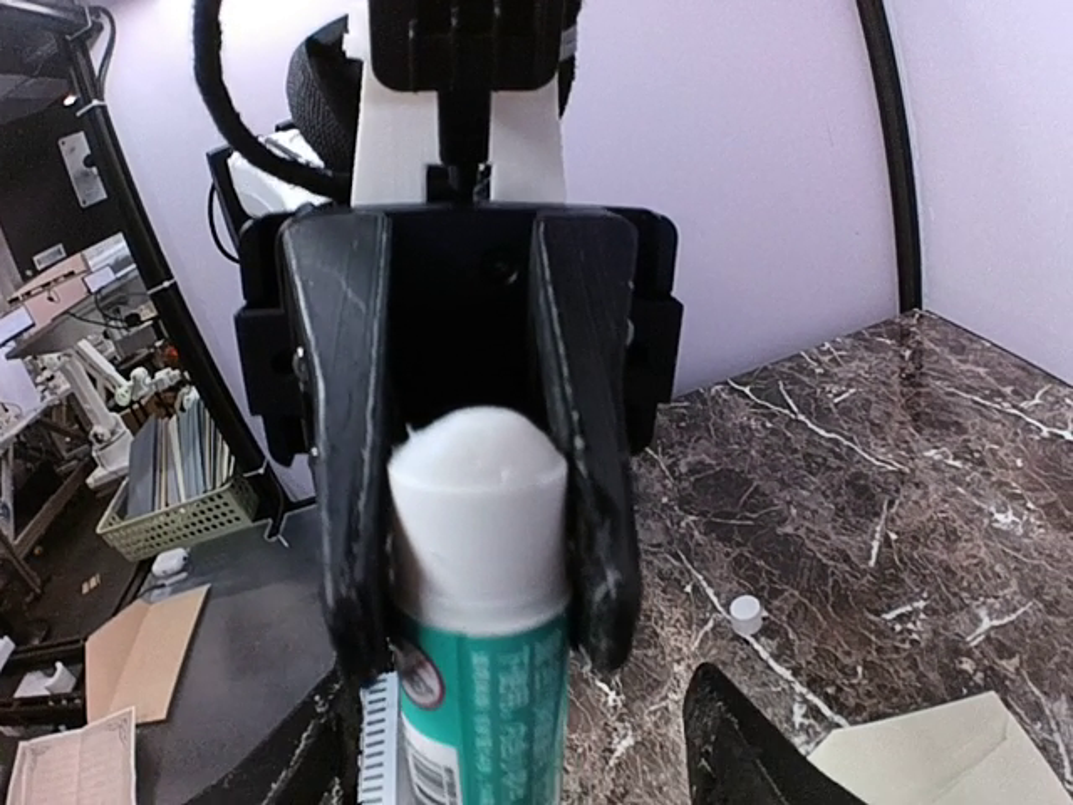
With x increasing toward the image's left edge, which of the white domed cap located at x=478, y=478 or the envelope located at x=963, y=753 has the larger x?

The white domed cap

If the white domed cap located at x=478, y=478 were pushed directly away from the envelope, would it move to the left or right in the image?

Left

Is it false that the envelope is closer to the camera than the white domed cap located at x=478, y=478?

Yes

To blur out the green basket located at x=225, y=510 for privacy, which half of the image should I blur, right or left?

Left

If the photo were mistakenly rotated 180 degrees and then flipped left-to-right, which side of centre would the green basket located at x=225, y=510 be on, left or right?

Left

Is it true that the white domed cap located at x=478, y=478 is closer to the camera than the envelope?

Yes

